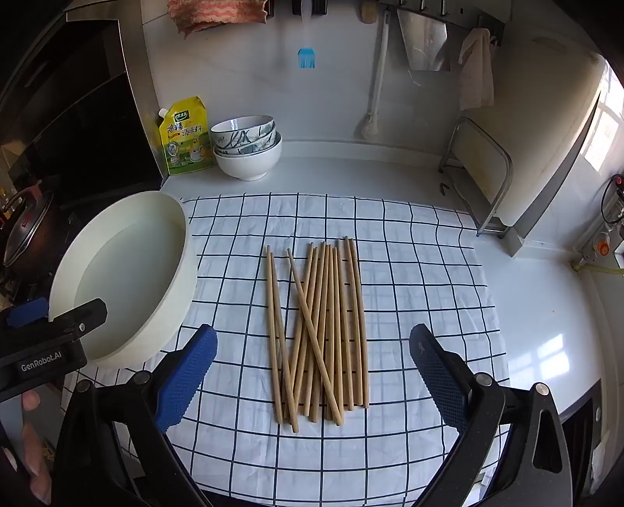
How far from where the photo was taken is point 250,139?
1.157 ft

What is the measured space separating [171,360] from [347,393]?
212 millimetres

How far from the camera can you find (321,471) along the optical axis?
0.18 m

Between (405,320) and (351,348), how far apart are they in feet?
0.27

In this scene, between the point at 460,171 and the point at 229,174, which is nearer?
the point at 229,174

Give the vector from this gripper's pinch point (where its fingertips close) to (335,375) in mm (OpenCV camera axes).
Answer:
(24, 85, 119)

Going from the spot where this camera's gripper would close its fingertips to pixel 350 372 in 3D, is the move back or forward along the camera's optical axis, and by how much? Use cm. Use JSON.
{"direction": "forward", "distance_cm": 11.8}

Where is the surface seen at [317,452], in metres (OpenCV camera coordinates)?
(0.005, 0.197, 0.197)

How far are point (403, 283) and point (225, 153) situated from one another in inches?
14.28

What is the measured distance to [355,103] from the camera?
404mm

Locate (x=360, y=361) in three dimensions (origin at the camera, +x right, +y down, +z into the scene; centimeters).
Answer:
(5.3, 10.8, 25.4)

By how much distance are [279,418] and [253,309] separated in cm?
13.7

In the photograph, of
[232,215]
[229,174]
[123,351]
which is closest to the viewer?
[123,351]

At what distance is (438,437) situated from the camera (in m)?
0.20

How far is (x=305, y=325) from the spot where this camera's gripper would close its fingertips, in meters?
0.16

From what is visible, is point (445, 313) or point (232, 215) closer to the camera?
point (445, 313)

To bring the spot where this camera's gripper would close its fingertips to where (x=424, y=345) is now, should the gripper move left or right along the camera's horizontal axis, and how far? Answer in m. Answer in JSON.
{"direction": "right", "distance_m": 0.046}

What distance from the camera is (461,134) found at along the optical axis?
38.6 centimetres

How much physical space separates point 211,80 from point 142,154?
22.2 centimetres

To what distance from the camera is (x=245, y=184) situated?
44.6 centimetres

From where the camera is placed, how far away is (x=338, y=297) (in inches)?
11.89

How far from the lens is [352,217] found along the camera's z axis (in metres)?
0.38

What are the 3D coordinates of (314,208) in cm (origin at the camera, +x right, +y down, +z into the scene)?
(0.2, -9.3, 38.0)

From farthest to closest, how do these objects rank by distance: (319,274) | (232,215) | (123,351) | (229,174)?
(229,174)
(232,215)
(319,274)
(123,351)

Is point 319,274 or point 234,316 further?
point 319,274

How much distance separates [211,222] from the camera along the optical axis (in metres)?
0.38

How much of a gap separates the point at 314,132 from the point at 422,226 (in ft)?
1.00
